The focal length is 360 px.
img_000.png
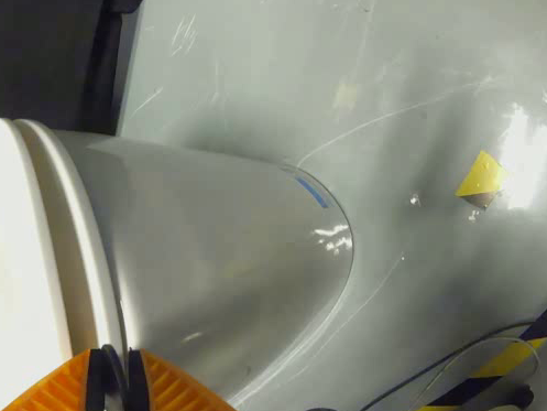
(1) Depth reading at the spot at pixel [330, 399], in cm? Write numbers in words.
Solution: Thirty-seven centimetres.
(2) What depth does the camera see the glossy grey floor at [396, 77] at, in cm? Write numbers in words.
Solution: Thirty-four centimetres.
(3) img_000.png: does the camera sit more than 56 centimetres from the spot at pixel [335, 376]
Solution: Nope.
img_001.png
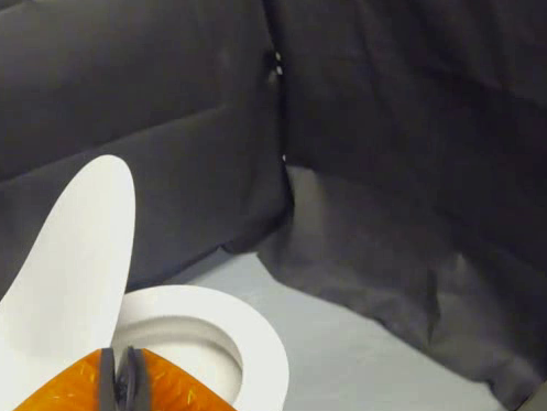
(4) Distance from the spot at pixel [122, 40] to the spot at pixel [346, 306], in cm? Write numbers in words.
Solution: Ninety-seven centimetres.
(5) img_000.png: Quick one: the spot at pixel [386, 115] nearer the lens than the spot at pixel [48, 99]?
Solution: Yep.
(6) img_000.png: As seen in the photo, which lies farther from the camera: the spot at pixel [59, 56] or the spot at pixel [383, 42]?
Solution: The spot at pixel [59, 56].
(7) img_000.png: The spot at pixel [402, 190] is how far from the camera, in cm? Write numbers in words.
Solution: Thirty-five centimetres.
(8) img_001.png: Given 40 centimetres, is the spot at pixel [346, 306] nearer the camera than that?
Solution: Nope.
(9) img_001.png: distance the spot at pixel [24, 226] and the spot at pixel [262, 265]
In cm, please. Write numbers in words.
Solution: Seventy-five centimetres.
